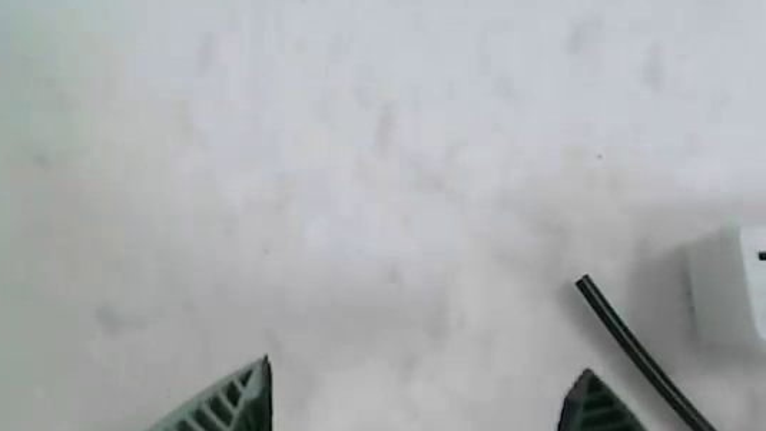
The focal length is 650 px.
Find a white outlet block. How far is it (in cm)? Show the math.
Pixel: (726, 261)
Opposite edges: (726, 228), (726, 345)
Apparent size = 345 - 228 = 117 px
Real size ≈ 2.7 cm
Depth = focal length × real size / apparent size = 650 × 2.7 / 117 = 15.0 cm
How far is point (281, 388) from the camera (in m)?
0.154
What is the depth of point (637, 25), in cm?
17.0
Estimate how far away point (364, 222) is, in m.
0.160
